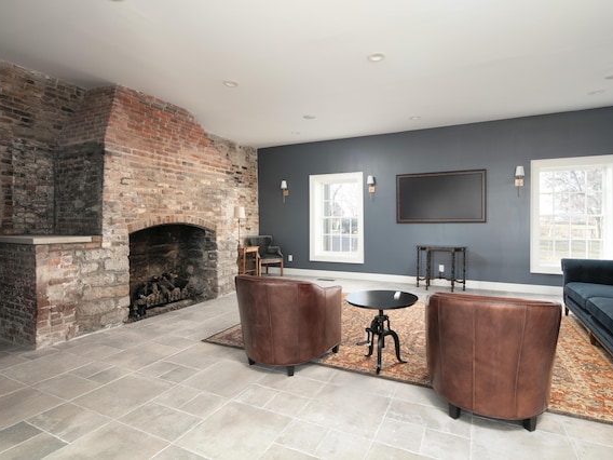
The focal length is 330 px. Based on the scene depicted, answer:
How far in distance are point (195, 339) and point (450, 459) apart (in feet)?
8.66

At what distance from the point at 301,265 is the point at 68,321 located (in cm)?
451

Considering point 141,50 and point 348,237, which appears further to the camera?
point 348,237

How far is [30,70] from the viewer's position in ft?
12.7

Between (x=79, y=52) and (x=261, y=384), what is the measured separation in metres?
3.56

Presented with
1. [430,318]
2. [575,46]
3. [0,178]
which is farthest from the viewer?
[0,178]

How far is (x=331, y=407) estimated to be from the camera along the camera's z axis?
221 cm

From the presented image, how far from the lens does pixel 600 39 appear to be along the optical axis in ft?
9.72

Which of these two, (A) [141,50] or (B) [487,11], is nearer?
(B) [487,11]

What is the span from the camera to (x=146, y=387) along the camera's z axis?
2.53 metres

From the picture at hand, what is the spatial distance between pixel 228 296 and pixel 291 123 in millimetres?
3082

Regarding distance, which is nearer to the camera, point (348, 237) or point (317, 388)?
point (317, 388)

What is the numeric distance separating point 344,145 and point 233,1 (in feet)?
14.7

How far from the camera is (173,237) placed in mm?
5413

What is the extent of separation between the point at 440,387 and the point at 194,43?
3483 millimetres

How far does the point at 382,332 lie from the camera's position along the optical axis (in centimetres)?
279

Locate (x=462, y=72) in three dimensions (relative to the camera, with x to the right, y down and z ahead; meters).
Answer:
(1.75, -1.76, 3.70)

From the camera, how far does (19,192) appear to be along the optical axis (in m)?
3.95

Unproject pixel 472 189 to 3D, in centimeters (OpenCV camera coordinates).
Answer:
(288, -70, 572)

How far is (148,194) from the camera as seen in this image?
4343mm

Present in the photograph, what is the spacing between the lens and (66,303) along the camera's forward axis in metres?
3.55

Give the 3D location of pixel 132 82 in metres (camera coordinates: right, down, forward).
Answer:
(-2.05, -1.74, 4.02)

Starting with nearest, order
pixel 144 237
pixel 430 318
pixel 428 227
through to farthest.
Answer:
pixel 430 318, pixel 144 237, pixel 428 227
